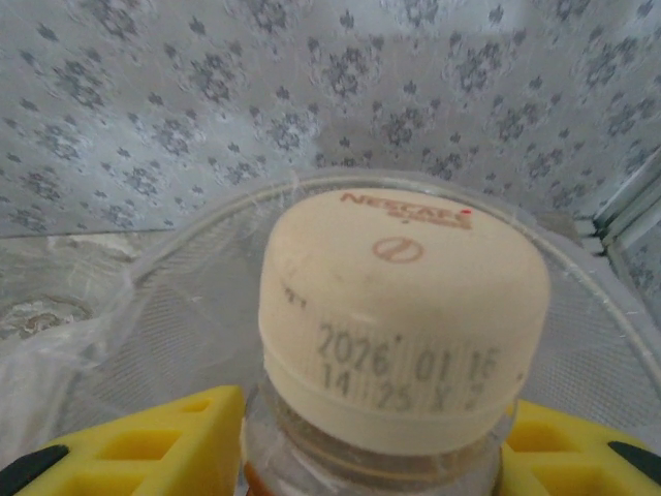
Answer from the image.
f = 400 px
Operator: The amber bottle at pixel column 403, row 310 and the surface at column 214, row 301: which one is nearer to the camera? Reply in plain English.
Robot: The amber bottle at pixel column 403, row 310 is closest.
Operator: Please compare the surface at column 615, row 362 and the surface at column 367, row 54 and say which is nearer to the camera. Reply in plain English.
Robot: The surface at column 615, row 362 is nearer the lens.
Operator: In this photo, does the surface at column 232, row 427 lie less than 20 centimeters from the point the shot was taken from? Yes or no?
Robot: Yes.
